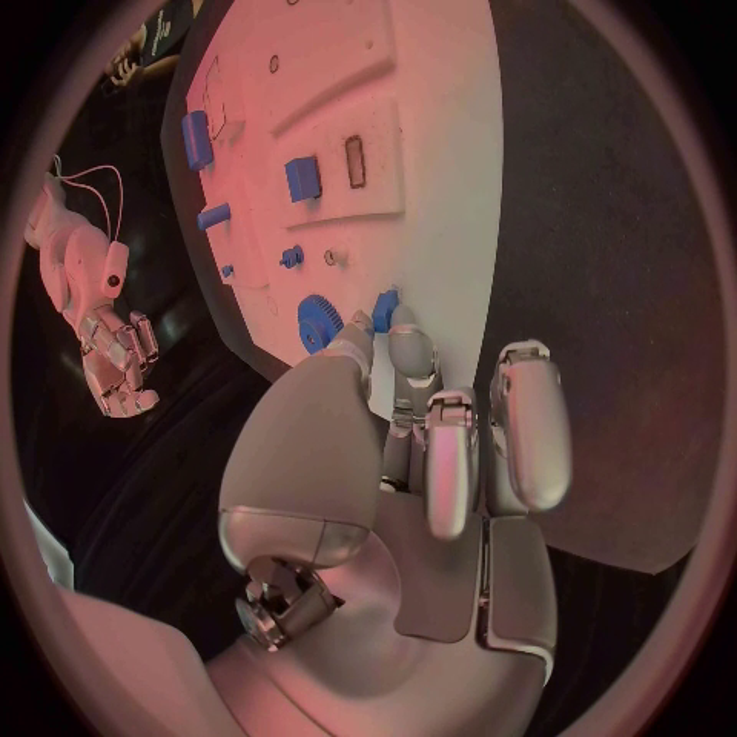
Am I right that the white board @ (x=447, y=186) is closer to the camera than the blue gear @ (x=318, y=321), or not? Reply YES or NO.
YES
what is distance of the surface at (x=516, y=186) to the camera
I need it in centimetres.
It's 6.7 cm away.
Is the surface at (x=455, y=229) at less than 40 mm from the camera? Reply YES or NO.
NO
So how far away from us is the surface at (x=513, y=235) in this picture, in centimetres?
Its depth is about 7.9 cm.
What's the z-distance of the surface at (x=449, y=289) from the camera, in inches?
About 4.4 in.
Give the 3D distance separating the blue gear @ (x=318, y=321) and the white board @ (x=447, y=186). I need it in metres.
Best guess: 0.134 m.
